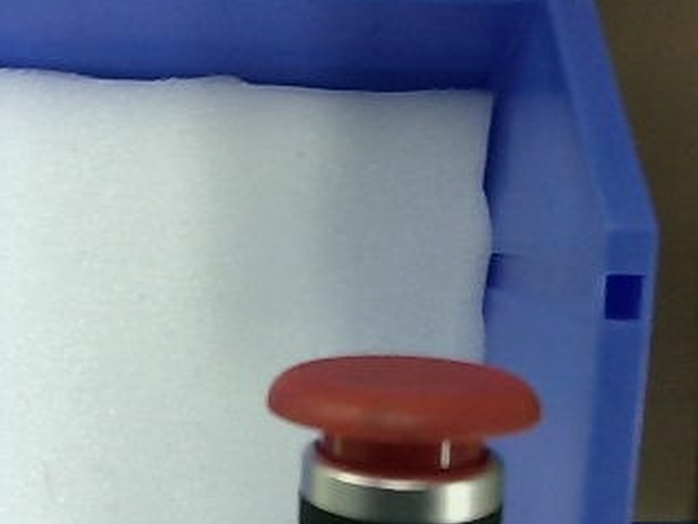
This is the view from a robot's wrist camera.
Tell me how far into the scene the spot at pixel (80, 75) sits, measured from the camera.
about 32.3 cm
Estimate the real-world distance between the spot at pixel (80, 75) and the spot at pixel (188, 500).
about 14.1 cm
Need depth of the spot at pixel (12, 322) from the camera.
about 32.4 cm
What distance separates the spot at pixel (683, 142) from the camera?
about 36.6 cm
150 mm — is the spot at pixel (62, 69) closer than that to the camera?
no
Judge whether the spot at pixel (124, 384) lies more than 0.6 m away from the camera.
no
